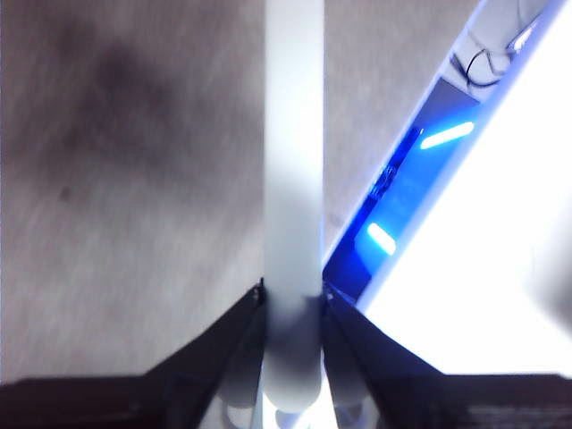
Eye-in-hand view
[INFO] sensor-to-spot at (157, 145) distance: 234 millimetres
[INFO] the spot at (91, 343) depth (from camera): 246 millimetres
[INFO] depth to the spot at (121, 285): 242 millimetres
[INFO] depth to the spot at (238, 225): 243 millimetres
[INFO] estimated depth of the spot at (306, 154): 114 millimetres
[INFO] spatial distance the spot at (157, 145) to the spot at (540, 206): 249 millimetres
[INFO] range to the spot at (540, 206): 273 millimetres
